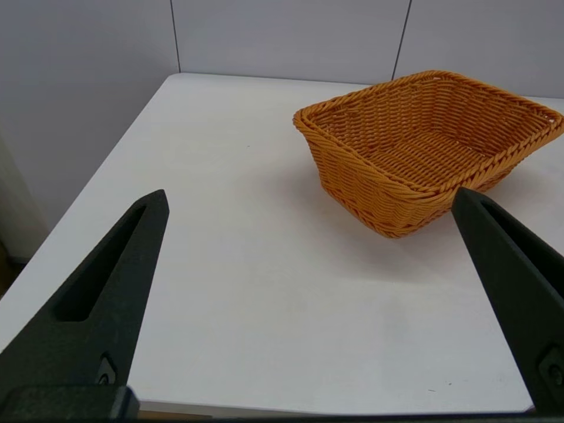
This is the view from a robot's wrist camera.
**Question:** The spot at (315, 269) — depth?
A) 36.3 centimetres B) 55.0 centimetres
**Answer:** A)

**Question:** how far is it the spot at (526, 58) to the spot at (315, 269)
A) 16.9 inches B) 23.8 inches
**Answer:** B)

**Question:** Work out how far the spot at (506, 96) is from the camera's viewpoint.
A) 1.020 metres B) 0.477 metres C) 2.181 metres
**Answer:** B)

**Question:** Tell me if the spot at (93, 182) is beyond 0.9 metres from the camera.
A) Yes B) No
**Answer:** B)

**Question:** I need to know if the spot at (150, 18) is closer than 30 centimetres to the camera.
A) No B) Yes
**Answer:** A)

